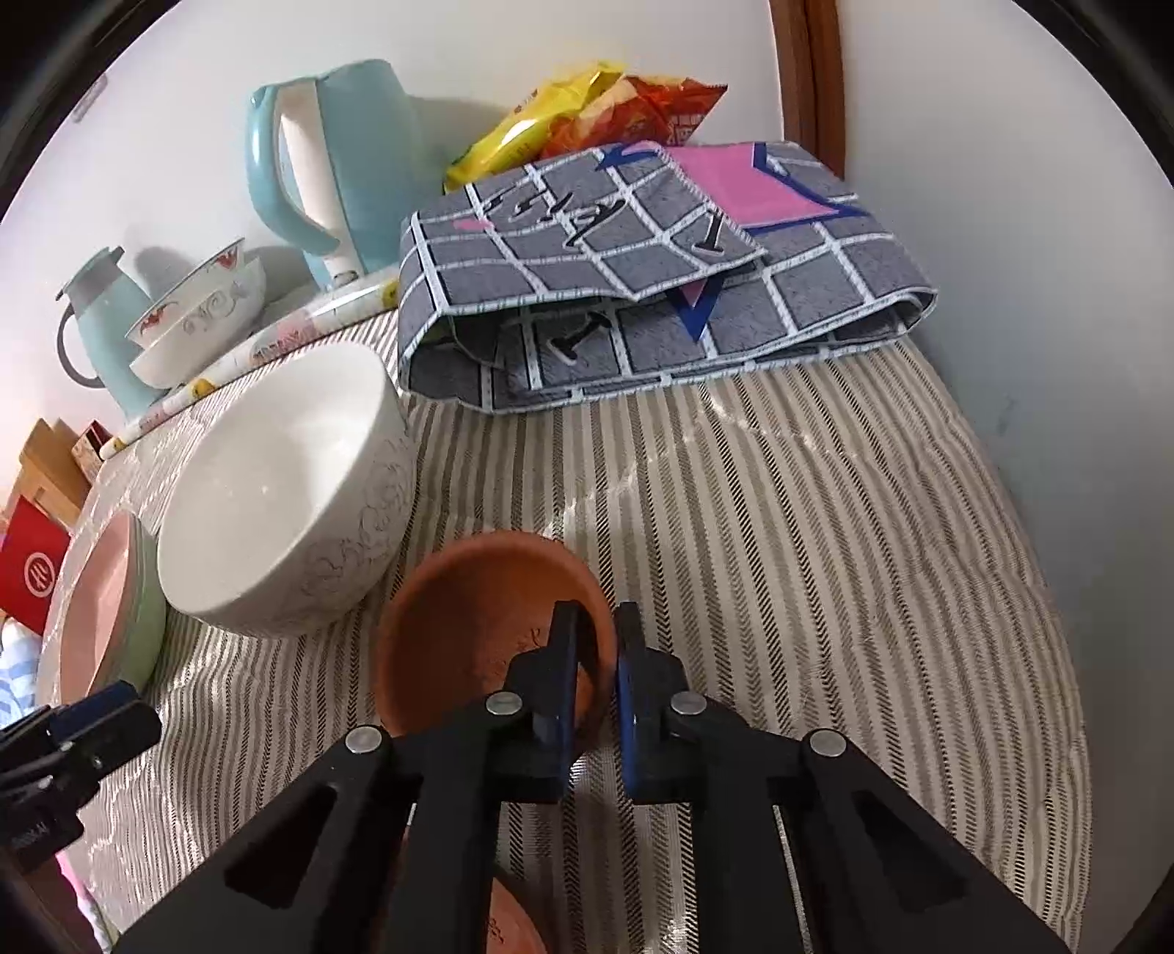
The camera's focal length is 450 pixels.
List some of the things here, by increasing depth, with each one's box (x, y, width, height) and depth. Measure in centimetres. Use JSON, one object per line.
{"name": "white bowl", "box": [158, 342, 257, 295], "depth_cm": 17.3}
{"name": "folded gray checkered cloth", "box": [399, 142, 537, 270], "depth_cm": 18.3}
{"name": "yellow snack bag", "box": [444, 61, 180, 131], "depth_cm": 26.2}

